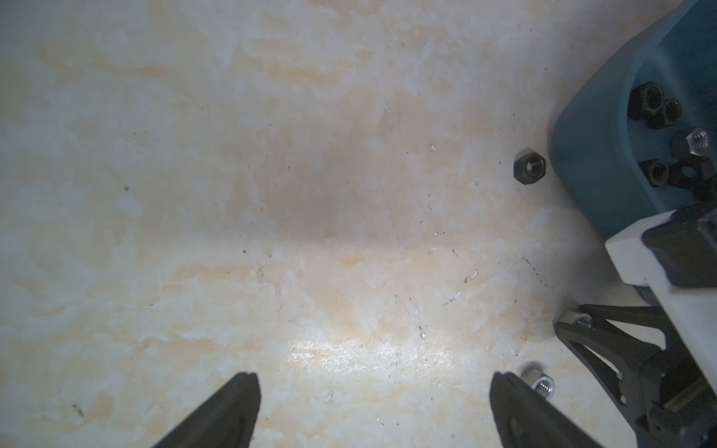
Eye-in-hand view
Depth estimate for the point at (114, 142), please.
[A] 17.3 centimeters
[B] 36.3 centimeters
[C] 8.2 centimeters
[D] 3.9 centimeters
[A] 17.3 centimeters
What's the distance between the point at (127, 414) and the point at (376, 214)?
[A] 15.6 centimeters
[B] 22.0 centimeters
[B] 22.0 centimeters
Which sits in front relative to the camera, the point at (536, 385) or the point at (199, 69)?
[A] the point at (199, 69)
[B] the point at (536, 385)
[A] the point at (199, 69)
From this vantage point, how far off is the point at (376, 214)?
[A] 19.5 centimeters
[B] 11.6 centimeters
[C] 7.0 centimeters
[A] 19.5 centimeters
